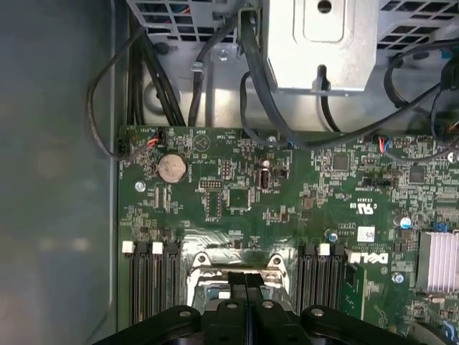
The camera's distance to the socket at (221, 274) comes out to 20.7 centimeters.
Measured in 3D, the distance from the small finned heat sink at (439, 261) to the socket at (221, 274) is 15.9 centimeters.
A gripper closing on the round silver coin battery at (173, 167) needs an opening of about 2.1 centimeters.
